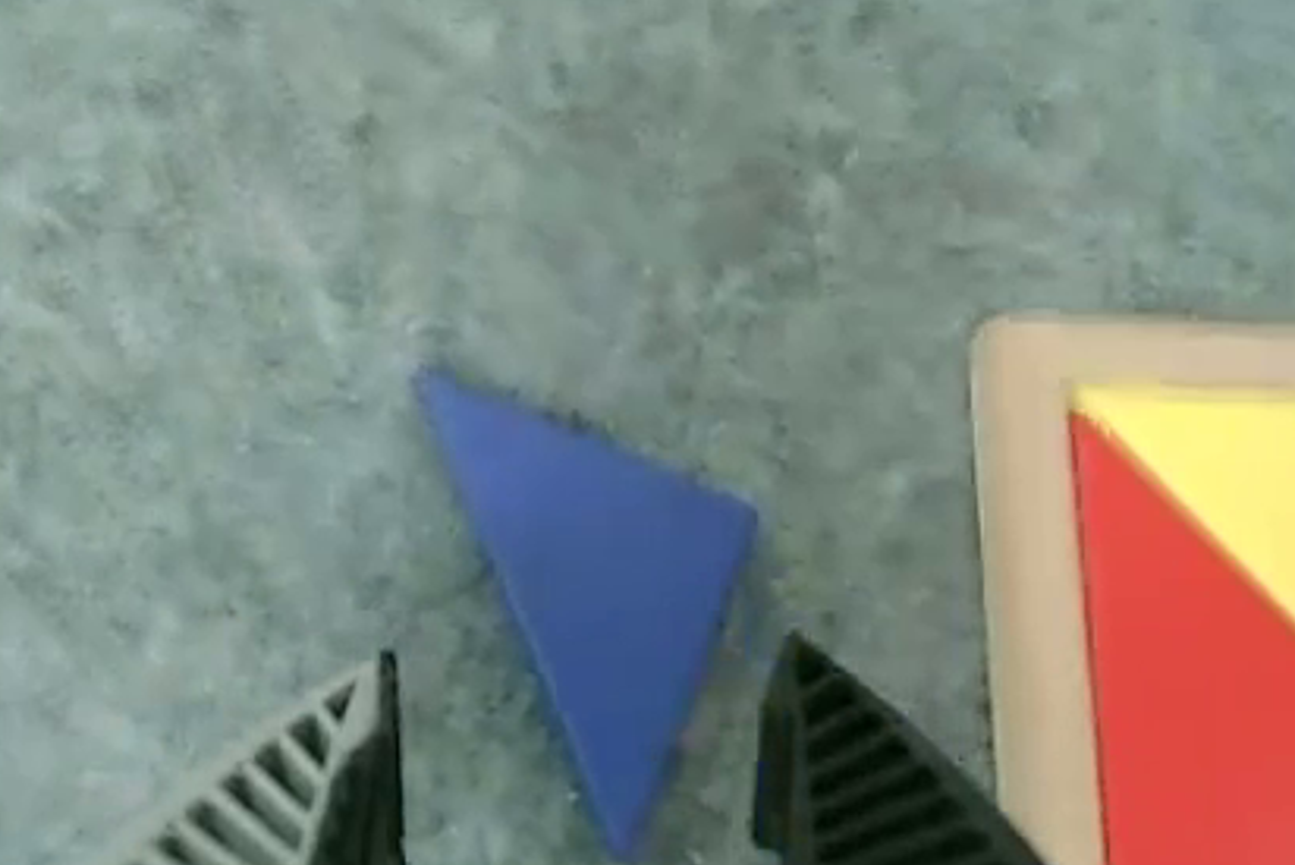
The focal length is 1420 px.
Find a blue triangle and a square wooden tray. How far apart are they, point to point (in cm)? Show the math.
Blue triangle: pixel (601, 580), depth ≈ 17.7 cm
Square wooden tray: pixel (1019, 633), depth ≈ 19.0 cm
Difference in the image plane ≈ 5.7 cm
Depth difference = 19.0 - 17.7 = 1.3 cm
Straight-line distance = √(difference in the image plane² + depth difference²) = √(5.7² + 1.3²) = 5.8 cm
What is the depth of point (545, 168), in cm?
19.9
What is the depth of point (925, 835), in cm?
10.3
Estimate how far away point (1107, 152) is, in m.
0.22
